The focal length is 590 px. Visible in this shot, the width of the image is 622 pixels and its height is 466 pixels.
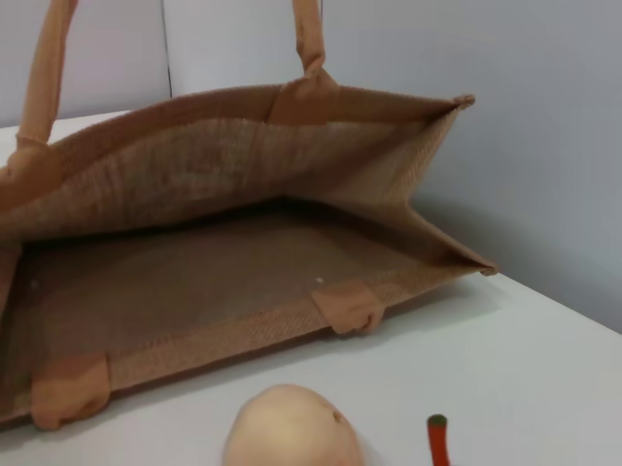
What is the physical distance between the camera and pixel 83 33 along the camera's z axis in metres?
0.948

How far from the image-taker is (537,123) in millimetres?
456

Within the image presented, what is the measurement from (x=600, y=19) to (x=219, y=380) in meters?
0.338

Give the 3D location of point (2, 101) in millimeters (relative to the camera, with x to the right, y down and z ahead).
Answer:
(-482, -204, 908)

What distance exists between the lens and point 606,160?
414 millimetres

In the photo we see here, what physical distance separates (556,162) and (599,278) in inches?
3.65

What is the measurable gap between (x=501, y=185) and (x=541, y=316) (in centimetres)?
13.2

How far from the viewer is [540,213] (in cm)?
47.2

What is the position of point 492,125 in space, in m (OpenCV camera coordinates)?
(0.146, -0.091, 0.494)

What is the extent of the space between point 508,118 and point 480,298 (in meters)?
0.151

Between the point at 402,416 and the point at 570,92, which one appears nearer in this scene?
the point at 402,416

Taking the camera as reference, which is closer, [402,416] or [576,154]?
[402,416]

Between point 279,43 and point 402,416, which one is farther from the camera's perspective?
point 279,43

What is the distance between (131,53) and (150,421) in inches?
32.64

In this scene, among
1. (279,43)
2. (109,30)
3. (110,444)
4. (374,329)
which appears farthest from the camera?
(109,30)

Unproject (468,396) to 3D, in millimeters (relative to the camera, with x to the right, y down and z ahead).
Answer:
(86, 93, 338)

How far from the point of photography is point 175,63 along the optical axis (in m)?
1.019

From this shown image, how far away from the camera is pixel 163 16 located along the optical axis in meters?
1.015

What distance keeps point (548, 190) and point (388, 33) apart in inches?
8.68

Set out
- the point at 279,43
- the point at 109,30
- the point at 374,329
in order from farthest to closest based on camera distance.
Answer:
the point at 109,30 > the point at 279,43 > the point at 374,329

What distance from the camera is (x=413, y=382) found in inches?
13.74

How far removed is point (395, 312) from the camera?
415 millimetres

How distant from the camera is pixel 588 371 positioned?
0.360 meters
